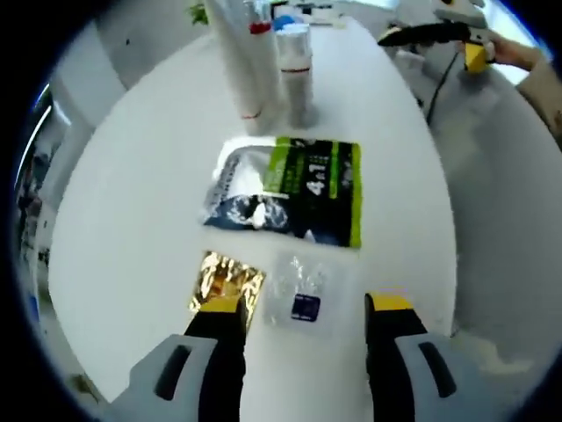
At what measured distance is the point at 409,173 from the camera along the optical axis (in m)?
0.184

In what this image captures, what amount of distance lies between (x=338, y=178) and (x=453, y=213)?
0.498 feet

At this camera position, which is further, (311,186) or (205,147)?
(205,147)

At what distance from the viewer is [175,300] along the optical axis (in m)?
0.144

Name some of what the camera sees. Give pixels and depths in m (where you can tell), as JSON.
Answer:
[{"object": "clear sample sachet", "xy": [301, 289]}, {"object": "tall white tube", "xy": [240, 61], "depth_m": 0.117}, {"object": "white round table", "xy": [124, 202]}, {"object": "small gold foil sachet", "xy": [226, 280], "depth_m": 0.151}, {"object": "red band", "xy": [299, 70]}]

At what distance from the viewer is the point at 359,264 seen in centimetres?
15.2

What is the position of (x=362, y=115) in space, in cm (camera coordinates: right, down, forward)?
(8.9, -14.0, 22.2)

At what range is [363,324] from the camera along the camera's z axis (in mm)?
132

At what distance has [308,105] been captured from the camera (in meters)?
0.179

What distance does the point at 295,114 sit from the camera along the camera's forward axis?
19.0 cm

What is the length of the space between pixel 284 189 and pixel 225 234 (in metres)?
0.072

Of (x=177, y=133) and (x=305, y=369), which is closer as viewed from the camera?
(x=305, y=369)

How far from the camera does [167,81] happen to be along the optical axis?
36.5 centimetres

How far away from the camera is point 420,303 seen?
133 mm

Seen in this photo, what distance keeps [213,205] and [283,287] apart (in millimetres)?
105

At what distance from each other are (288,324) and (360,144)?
0.203 metres

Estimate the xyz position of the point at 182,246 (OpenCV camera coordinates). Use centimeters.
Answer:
(-12.1, 3.1, 16.5)

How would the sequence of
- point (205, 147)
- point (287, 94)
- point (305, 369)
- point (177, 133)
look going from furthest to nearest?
point (177, 133), point (205, 147), point (287, 94), point (305, 369)
